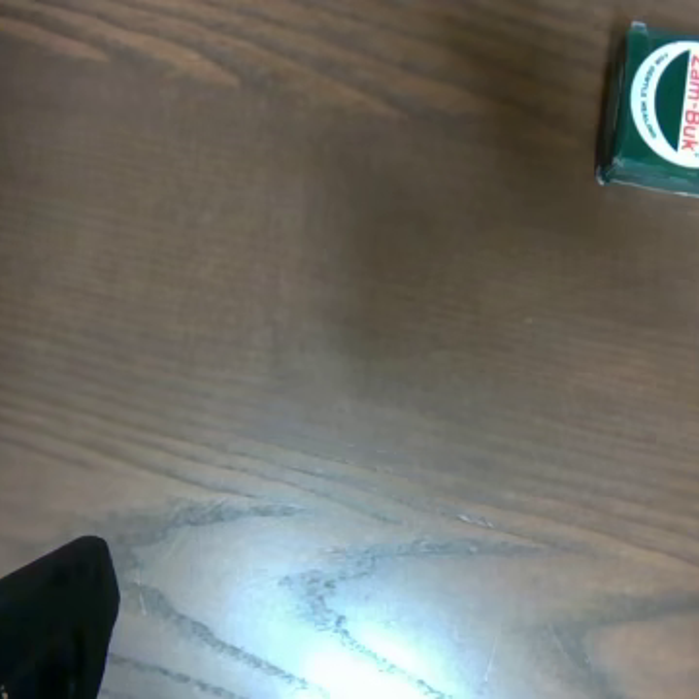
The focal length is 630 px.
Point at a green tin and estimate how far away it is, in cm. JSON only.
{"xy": [682, 123], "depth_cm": 26.4}
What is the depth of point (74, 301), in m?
0.280
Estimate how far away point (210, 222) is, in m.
0.284
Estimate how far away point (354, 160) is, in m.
0.287
